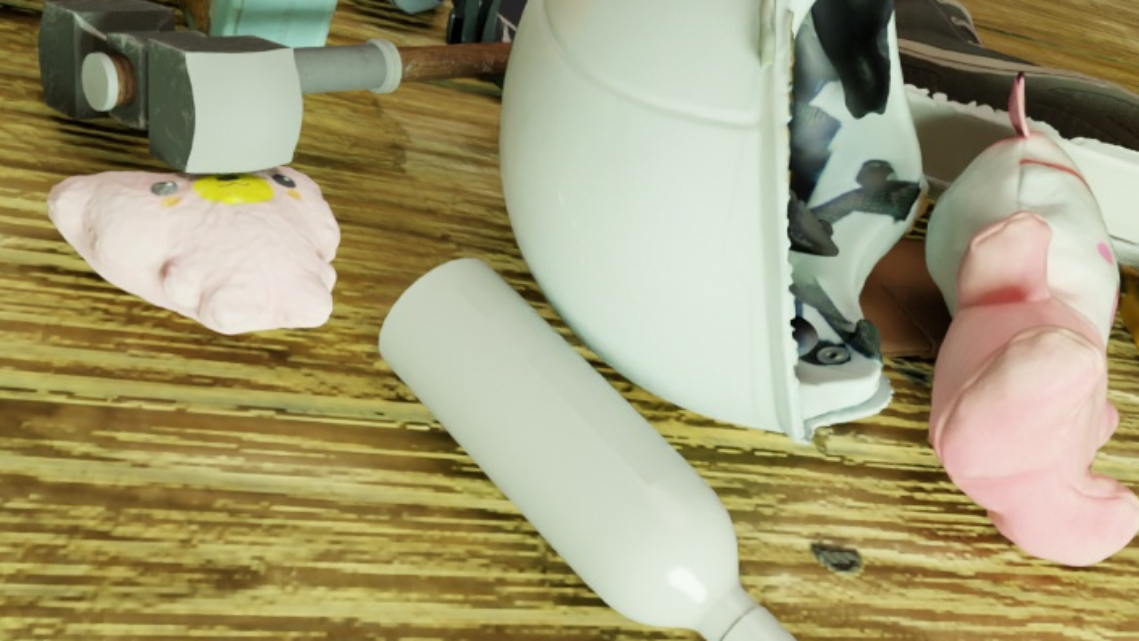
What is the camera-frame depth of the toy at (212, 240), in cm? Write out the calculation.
Edges: (63, 238), (340, 229)
Physical span across the view ≈ 10.0 cm
Span in pixels = √((340 − 63)² + (238 − 229)²) = 277 px
Focal length ≈ 1480 px
Distance = focal length × physical span / span in pixels = 1480 × 10.0 / 277 = 53.4 cm
